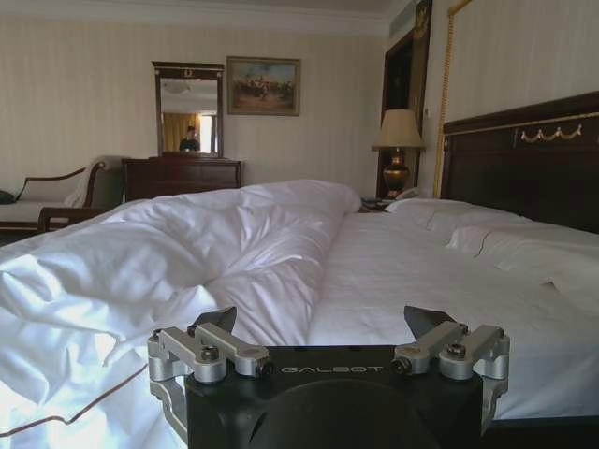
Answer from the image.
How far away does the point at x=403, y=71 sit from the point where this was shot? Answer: 382 cm
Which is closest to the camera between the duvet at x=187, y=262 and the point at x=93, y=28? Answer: the duvet at x=187, y=262
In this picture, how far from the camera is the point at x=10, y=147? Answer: 386 cm
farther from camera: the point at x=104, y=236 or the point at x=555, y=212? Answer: the point at x=555, y=212
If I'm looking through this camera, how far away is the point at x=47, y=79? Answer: 378 cm
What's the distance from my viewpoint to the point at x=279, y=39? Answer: 391 cm
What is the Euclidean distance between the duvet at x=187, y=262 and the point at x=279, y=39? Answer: 384 cm
